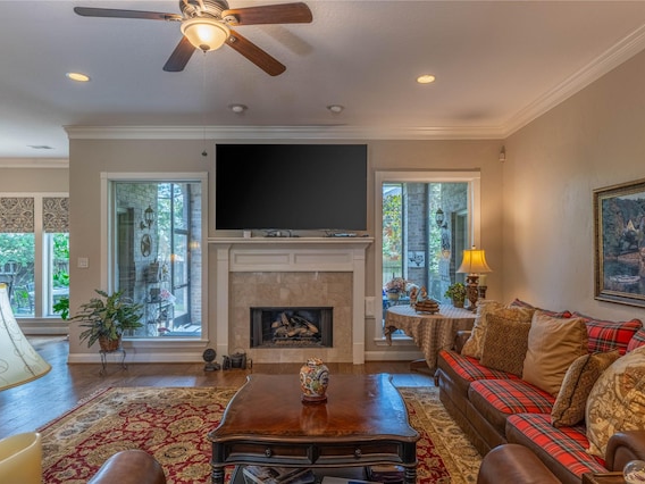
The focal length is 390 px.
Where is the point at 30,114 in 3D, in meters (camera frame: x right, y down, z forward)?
(-3.10, -1.35, 4.16)

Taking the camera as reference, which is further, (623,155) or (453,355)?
(453,355)

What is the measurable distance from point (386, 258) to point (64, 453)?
3497mm

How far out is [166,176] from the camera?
4571mm

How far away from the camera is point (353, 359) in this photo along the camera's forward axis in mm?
4513

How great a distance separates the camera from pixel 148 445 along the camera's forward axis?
2612 millimetres

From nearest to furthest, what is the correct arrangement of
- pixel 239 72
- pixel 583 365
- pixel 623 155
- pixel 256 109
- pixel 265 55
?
pixel 583 365 → pixel 265 55 → pixel 623 155 → pixel 239 72 → pixel 256 109

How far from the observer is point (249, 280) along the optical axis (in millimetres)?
4578

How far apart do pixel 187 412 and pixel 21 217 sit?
17.2 ft

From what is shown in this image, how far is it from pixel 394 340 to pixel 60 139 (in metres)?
5.01

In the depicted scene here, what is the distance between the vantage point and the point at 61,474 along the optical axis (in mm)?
2270

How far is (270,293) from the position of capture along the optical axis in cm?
458

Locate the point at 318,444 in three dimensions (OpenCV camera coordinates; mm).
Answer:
(-17, 895, 1719)

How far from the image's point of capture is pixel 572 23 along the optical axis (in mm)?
2377

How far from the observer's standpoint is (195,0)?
1.76 meters

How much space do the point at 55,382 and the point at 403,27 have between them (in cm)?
445

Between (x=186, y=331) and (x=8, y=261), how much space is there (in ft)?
12.8

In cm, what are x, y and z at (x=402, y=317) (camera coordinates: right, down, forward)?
(79, 75, 385)

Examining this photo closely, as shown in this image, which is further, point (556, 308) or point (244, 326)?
point (244, 326)

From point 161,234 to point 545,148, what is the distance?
4269mm

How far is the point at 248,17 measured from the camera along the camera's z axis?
187cm

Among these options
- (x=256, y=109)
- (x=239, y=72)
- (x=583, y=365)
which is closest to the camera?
(x=583, y=365)

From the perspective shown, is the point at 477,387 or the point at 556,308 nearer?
the point at 477,387
